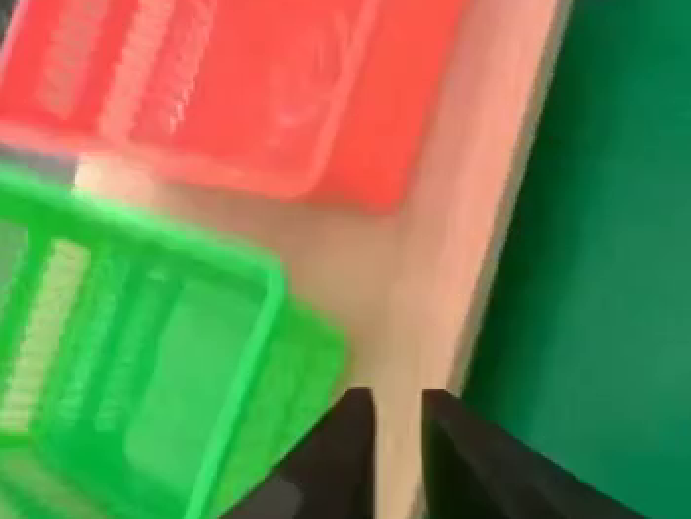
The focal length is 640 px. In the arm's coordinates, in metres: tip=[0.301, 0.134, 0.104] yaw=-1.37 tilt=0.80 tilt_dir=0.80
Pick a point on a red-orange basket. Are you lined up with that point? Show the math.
Red-orange basket: pixel (235, 64)
Spot straight below the gripper: (556, 452)
Gap right in the picture: about -0.093 m
Gap up in the picture: about 0.144 m
Picture right, in the arm's axes = (cos(yaw), sin(yaw)) = (cos(-1.37), sin(-1.37)) = (0.199, -0.980)
Picture up, in the arm's axes = (-sin(yaw), cos(yaw)) = (0.980, 0.199)
Move = gap right * picture right + gap up * picture up = -0.093 * (0.199, -0.980) + 0.144 * (0.980, 0.199) = (0.123, 0.120) m
Target = tip + move = (0.301, 0.134) + (0.123, 0.120) = (0.424, 0.254) m
Length of the move = sqrt(0.123^2 + 0.120^2) = 0.172 m
Lined up (within 0.02 m)? 0.172 >= 0.02, so no
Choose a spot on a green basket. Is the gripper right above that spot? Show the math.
Green basket: pixel (117, 368)
Spot straight below the gripper: (556, 452)
Gap right in the picture: about -0.149 m
Gap up in the picture: about 0.034 m
Picture right, in the arm's axes = (cos(yaw), sin(yaw)) = (cos(-1.37), sin(-1.37)) = (0.199, -0.980)
Picture up, in the arm's axes = (-sin(yaw), cos(yaw)) = (0.980, 0.199)
Move = gap right * picture right + gap up * picture up = -0.149 * (0.199, -0.980) + 0.034 * (0.980, 0.199) = (0.004, 0.153) m
Target = tip + move = (0.301, 0.134) + (0.004, 0.153) = (0.305, 0.287) m
Length of the move = sqrt(0.004^2 + 0.153^2) = 0.153 m
Lined up (within 0.02 m)? 0.153 >= 0.02, so no
